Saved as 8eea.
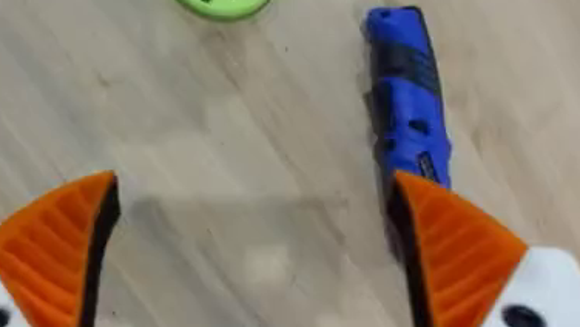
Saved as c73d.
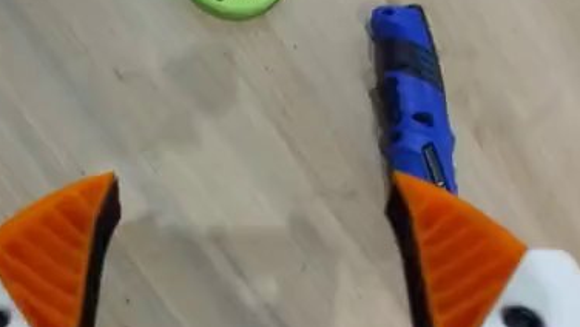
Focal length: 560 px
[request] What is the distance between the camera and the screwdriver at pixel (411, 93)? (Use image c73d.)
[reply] Approx. 42.2 cm
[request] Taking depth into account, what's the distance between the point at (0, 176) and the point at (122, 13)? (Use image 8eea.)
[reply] Approx. 14.1 cm
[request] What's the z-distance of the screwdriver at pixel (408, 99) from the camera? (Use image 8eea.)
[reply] Approx. 40.5 cm
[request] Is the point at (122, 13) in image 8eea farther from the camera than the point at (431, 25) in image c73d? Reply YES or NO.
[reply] NO
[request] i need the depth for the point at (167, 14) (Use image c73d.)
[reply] Approx. 41.4 cm
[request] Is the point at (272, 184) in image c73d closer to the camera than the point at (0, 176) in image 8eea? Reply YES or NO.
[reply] NO
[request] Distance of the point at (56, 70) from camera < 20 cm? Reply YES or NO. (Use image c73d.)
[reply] NO
